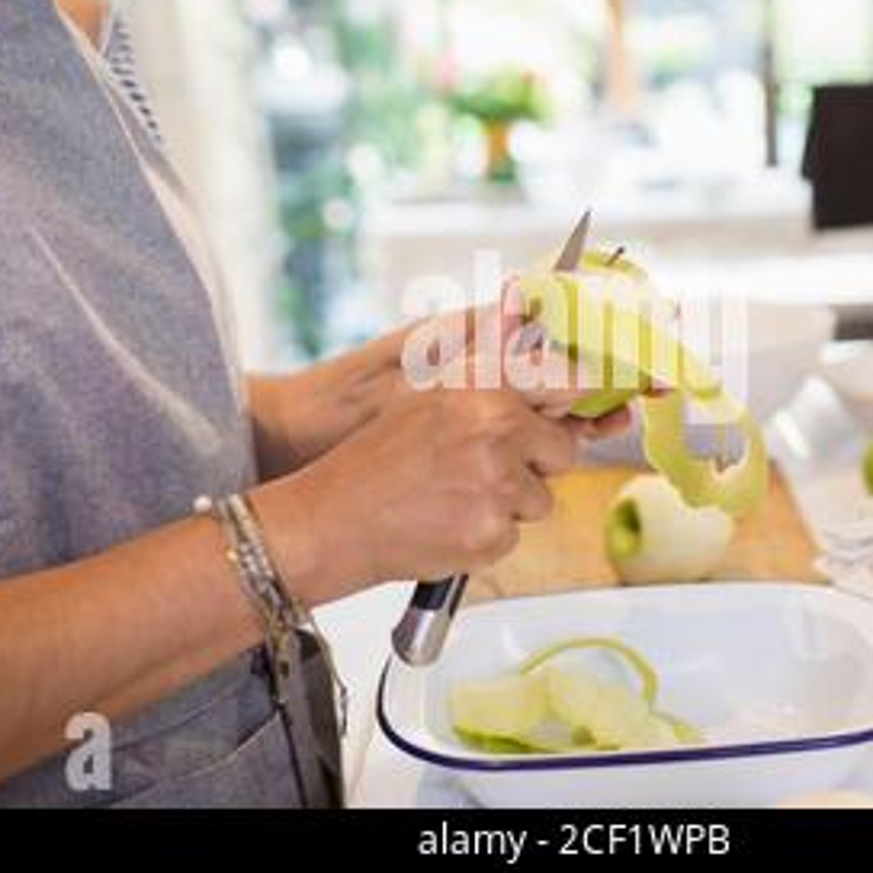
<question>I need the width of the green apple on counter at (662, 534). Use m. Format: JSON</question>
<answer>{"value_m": 0.08}</answer>
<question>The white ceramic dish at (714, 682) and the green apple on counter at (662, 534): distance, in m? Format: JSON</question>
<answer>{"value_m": 0.17}</answer>
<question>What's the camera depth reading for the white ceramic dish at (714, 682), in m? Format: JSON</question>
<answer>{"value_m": 1.22}</answer>
